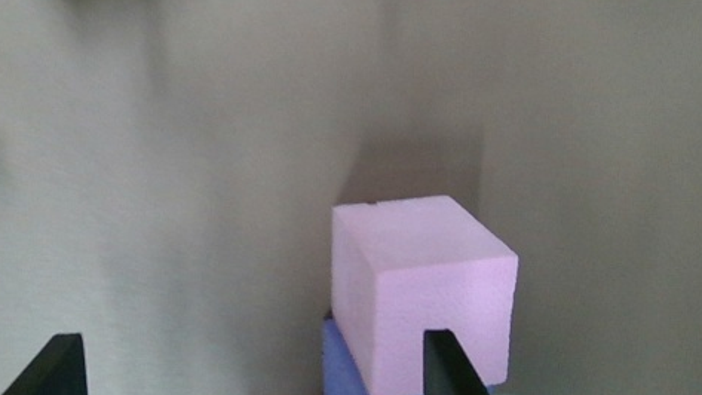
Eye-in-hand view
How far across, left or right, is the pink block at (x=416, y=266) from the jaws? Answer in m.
From here, 0.054 m to the right.
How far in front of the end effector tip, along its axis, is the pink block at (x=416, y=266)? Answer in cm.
3.7 cm.
